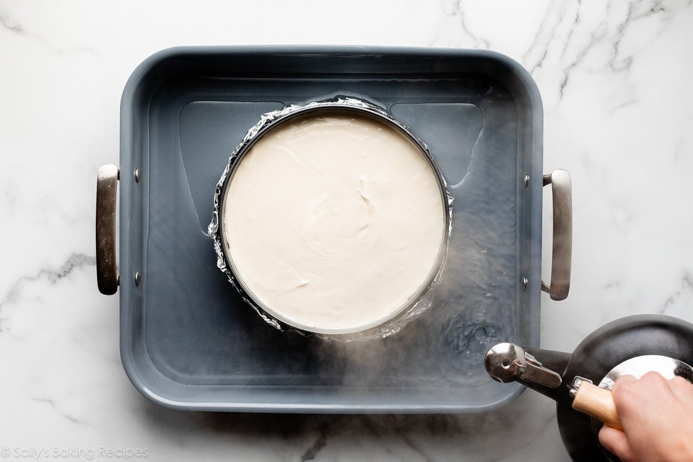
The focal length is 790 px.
sensor-to-aluminum foil wrap distance: 29.8 in
range to point [283, 377]: 31.9 in
distance from camera to the pan handle at pixel [561, 233]: 29.6 in
Euclidean distance the gray roasting pan at pixel [297, 368] to the pan handle at pixel [561, 233]: 11.7 in
line length the wooden handle on kettle at pixel [596, 403] to the kettle spout at pixel [527, 367]: 2.4 in
camera distance the gray roasting pan at pixel [297, 368] minus the kettle spout at pixel [527, 367]: 6.4 in
point [145, 4] / the aluminum foil wrap at pixel [249, 300] distance: 13.4 in
lens-to-wooden handle on kettle at pixel [596, 403] distance: 24.2 in
